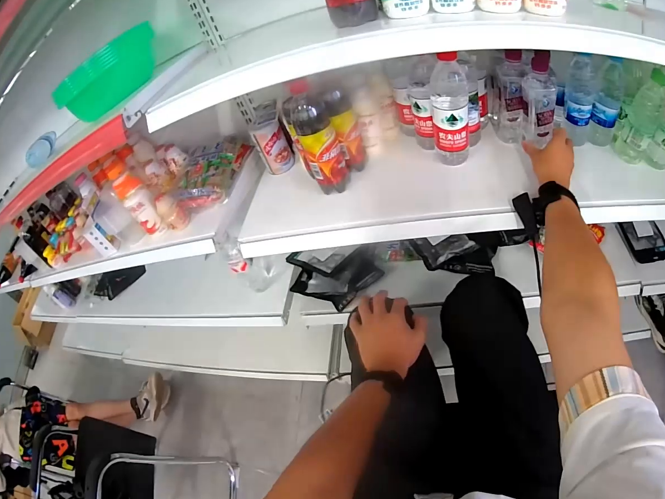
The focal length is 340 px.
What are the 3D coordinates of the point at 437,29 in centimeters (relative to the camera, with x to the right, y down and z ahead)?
(9.8, -23.0, 28.8)

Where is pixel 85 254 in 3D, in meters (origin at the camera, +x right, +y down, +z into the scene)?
(-0.818, 0.000, 0.907)

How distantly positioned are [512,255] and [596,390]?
657 mm

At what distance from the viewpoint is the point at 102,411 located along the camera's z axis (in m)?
1.248

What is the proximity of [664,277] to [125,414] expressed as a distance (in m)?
2.162

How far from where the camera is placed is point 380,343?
0.492m

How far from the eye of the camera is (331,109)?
557 mm

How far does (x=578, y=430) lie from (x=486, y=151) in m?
0.565

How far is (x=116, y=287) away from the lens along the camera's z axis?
1.247 meters

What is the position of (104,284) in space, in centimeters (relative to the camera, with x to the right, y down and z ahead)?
(-102.3, 13.4, 126.8)

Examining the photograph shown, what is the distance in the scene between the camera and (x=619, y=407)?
16.7 centimetres

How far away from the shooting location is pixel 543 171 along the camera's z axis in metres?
0.478

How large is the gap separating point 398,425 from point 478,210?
37.1 cm

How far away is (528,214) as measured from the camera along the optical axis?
45.8cm

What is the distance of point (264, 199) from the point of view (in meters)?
0.713

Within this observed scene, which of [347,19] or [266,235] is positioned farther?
[266,235]

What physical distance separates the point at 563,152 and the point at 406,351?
0.429 m

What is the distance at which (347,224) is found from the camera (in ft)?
1.971

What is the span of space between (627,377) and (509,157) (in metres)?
0.508
